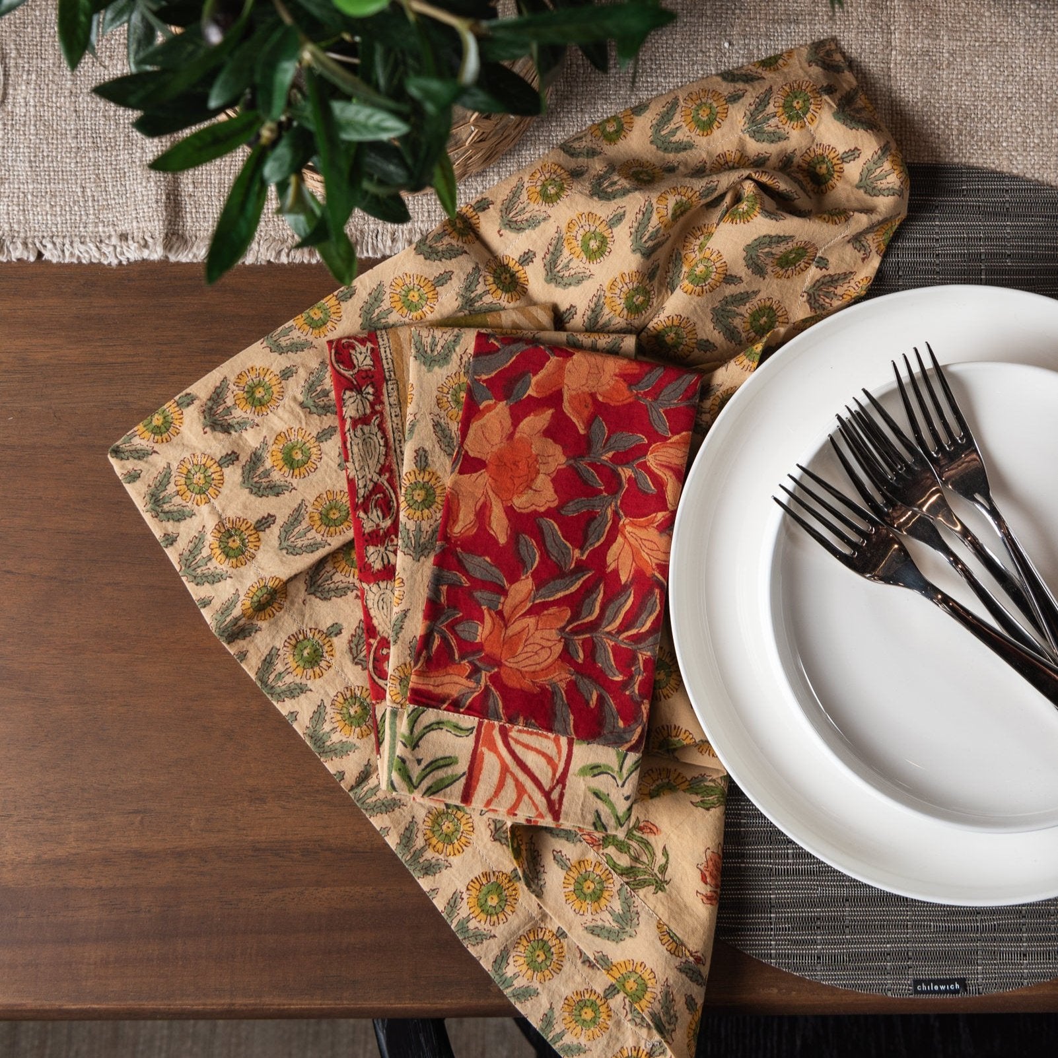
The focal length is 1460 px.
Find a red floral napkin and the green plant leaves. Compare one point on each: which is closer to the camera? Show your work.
Red floral napkin: at (547, 587), depth ≈ 66.0 cm
Green plant leaves: at (238, 217), depth ≈ 52.0 cm
Depths: 52.0 < 66.0
Answer: green plant leaves
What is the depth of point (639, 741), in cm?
65.5
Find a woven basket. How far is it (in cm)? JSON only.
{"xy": [472, 135], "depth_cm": 63.8}
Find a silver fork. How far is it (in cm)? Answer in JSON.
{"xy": [914, 528], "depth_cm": 63.3}
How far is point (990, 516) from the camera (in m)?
0.630
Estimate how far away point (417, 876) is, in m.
0.685
